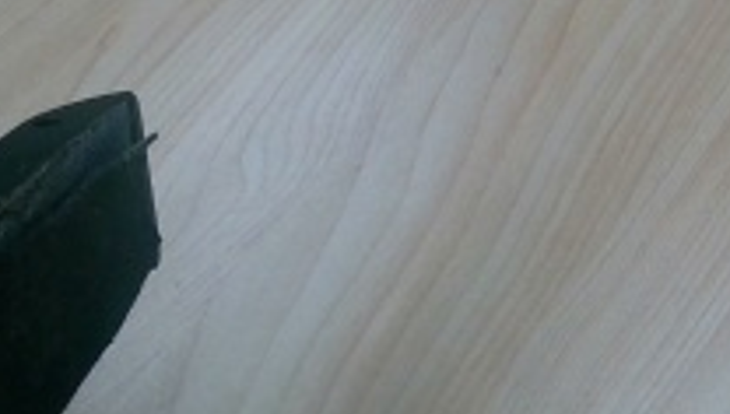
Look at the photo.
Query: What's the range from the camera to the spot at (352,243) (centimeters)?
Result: 24.0
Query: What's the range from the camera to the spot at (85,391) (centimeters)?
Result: 22.5
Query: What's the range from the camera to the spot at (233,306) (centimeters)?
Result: 23.4
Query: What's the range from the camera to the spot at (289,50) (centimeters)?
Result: 27.0
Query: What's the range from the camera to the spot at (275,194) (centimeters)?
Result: 24.8
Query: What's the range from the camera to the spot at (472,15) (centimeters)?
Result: 27.4
